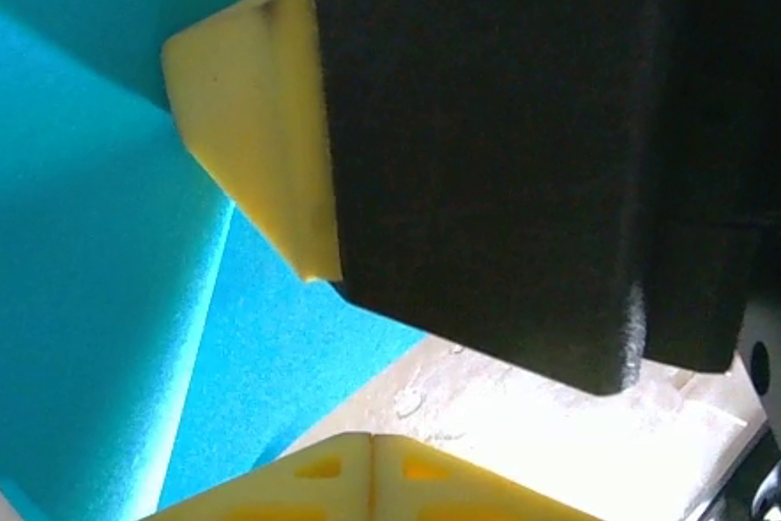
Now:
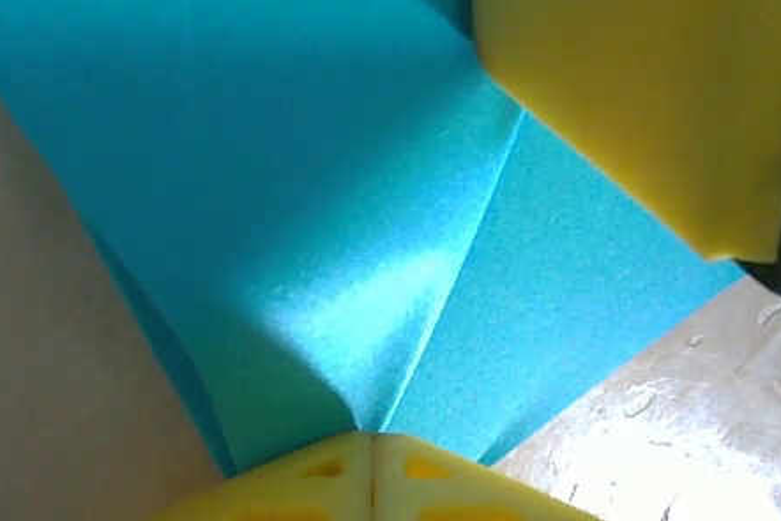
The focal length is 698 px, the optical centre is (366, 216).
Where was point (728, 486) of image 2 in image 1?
[520, 471]
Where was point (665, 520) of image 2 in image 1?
hidden
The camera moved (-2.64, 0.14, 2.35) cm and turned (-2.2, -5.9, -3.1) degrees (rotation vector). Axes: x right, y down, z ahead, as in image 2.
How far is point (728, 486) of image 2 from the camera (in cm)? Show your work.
Match in image 1: (520, 471)
Lens distortion: small
Corrected for the turn = (520, 471) rotated by (2.2, 5.9, 3.1) degrees = (581, 458)
Parallax in x = 581 − 728 = -147 px
Pixels from centre = 581 − 366 = 215 px
Depth = (focal length × move right − pixels from centre × move ahead) ÷ parallax = (698 × (-2.64) − 215 × 2.35) ÷ (-147) = (-1842.72 − 505.25) ÷ (-147) = -2347.97 ÷ (-147) = 16.0 cm
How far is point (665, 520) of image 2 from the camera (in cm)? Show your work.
Match in image 1: hidden, so can't triangulate
Estimated depth ≈ 14.5 cm
